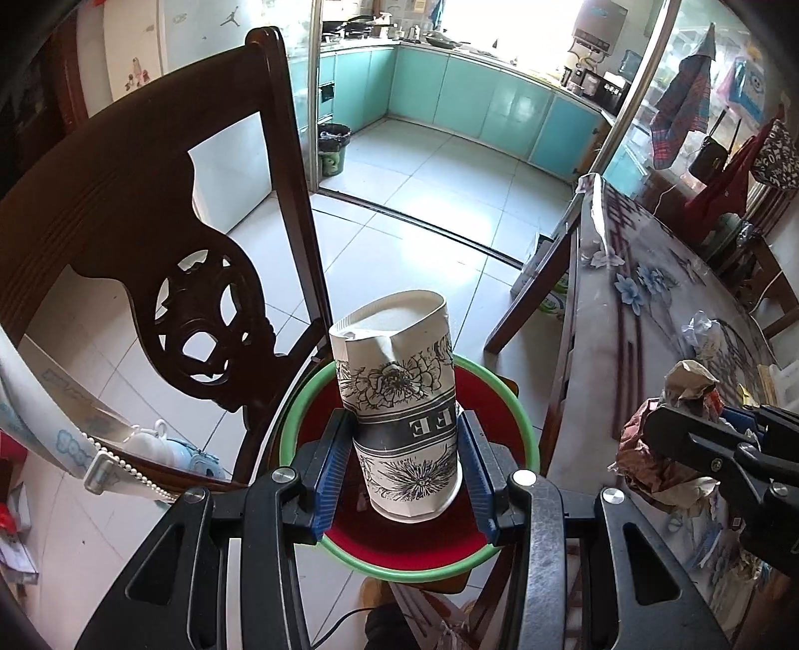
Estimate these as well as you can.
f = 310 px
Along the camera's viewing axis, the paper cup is eleven centimetres out.
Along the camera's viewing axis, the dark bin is one hundred forty-seven centimetres out.
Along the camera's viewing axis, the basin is twenty-eight centimetres out.
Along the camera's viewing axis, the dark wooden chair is seventeen centimetres out.
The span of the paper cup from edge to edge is four centimetres.
